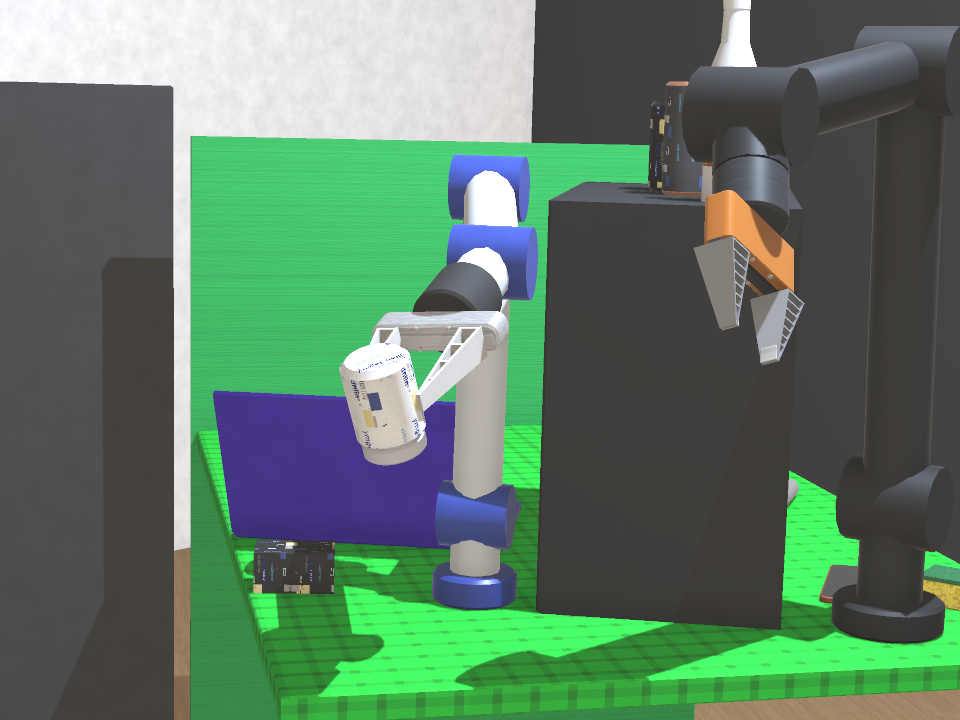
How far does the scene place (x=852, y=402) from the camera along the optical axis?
5672 millimetres

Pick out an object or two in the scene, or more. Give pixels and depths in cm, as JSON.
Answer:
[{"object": "laptop", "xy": [326, 472], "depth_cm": 219.1}, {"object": "jar", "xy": [384, 403], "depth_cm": 149.8}]

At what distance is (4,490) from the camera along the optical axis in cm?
314.0

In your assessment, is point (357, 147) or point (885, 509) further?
point (357, 147)

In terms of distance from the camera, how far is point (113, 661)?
3.231 m

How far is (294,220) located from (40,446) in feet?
2.134

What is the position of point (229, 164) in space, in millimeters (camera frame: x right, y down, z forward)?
(-419, -327, 2908)

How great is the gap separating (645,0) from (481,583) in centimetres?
445.5

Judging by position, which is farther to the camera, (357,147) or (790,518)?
(357,147)

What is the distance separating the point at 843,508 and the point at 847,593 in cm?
10.9

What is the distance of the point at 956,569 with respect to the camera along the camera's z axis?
206.4 cm

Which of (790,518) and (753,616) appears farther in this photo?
(790,518)

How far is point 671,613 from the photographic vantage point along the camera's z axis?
1.945 m

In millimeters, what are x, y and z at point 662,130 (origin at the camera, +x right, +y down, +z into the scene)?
(224, -282, 2133)

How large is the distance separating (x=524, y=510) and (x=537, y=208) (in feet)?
2.466

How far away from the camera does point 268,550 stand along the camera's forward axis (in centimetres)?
201.8

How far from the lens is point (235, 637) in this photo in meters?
3.034

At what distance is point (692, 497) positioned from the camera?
192.2cm
